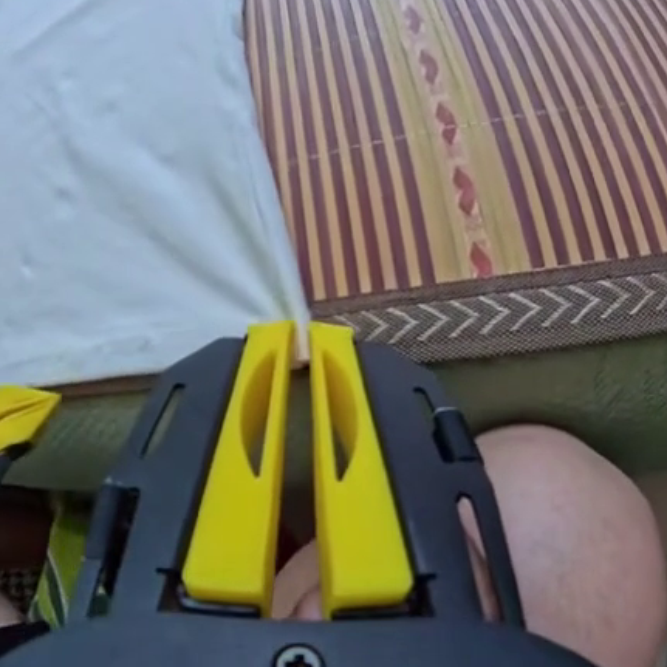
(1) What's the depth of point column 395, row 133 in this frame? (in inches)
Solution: Depth: 9.0 in.
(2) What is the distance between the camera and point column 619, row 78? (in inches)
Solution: I'd say 7.6 in.
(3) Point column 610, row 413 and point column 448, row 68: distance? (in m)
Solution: It's about 0.215 m.
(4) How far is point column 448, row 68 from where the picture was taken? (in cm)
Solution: Estimated at 22.4 cm.
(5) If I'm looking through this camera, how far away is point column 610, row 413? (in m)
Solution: Close to 0.207 m.
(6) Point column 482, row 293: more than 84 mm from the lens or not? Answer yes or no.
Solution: yes
